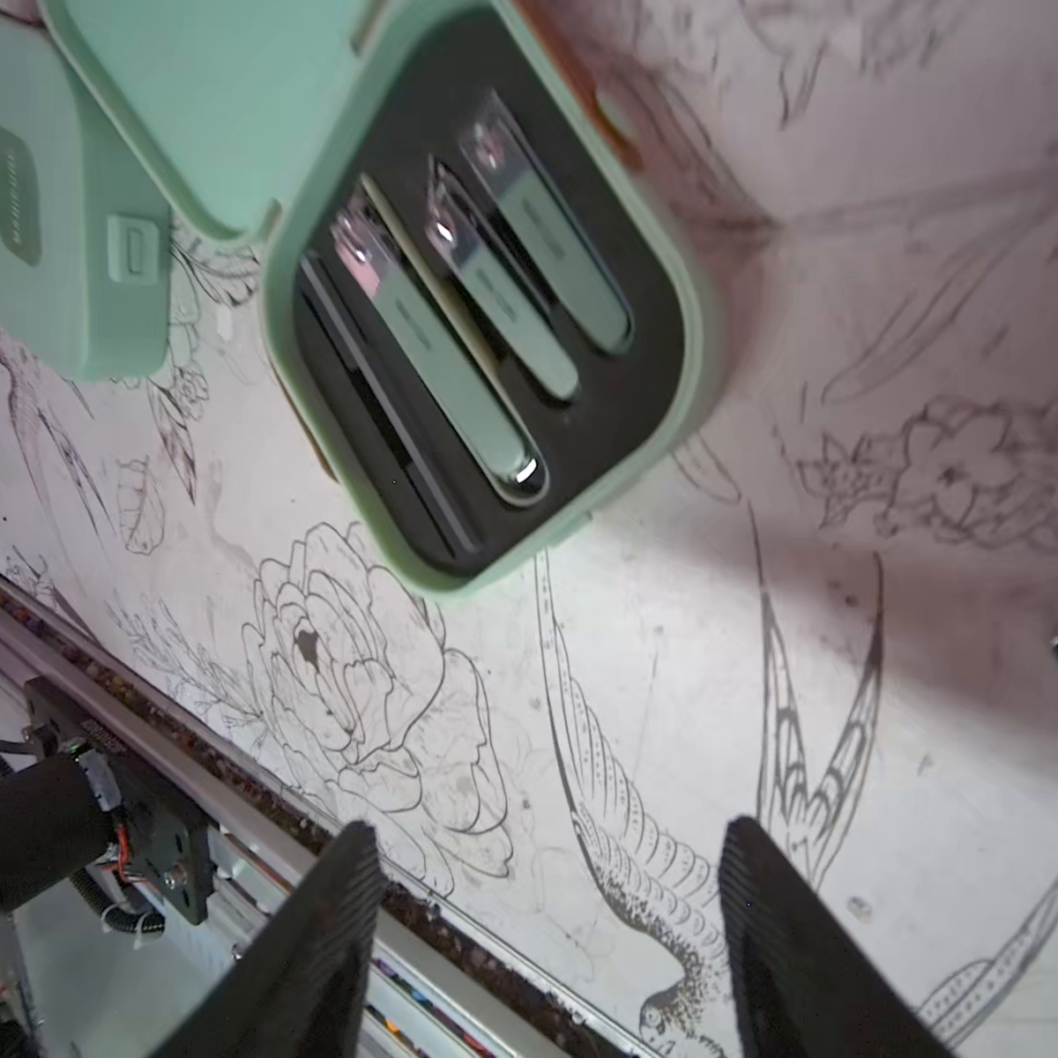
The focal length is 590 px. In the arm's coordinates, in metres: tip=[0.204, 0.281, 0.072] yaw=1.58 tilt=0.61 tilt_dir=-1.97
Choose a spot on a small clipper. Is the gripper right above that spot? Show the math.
Small clipper: pixel (495, 145)
Going straight down, the gripper lands at: (689, 689)
Gap right in the picture ≈ -0.044 m
Gap up in the picture ≈ 0.114 m
Picture right, in the arm's axes = (cos(yaw), sin(yaw)) = (cos(1.58), sin(1.58)) = (-0.009, 1.000)
Picture up, in the arm's axes = (-sin(yaw), cos(yaw)) = (-1.000, -0.009)
Move = gap right × picture right + gap up × picture up = -0.044 × (-0.009, 1.000) + 0.114 × (-1.000, -0.009) = (-0.114, -0.045) m
Goal = tip + move = (0.204, 0.281) + (-0.114, -0.045) = (0.090, 0.236) m
Distance to move = √((-0.114)² + (-0.045)²) = 0.123 m
Lined up (within 0.02 m)? 0.123 ≥ 0.02, so no
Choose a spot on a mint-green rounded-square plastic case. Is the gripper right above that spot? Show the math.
Mint-green rounded-square plastic case: pixel (242, 90)
Going straight down, the gripper lands at: (689, 689)
Gap right in the picture ≈ -0.130 m
Gap up in the picture ≈ 0.140 m
Picture right, in the arm's axes = (cos(yaw), sin(yaw)) = (cos(1.58), sin(1.58)) = (-0.009, 1.000)
Picture up, in the arm's axes = (-sin(yaw), cos(yaw)) = (-1.000, -0.009)
Move = gap right × picture right + gap up × picture up = -0.130 × (-0.009, 1.000) + 0.140 × (-1.000, -0.009) = (-0.139, -0.131) m
Goal = tip + move = (0.204, 0.281) + (-0.139, -0.131) = (0.065, 0.150) m
Distance to move = √((-0.139)² + (-0.131)²) = 0.191 m
Lined up (within 0.02 m)? 0.191 ≥ 0.02, so no
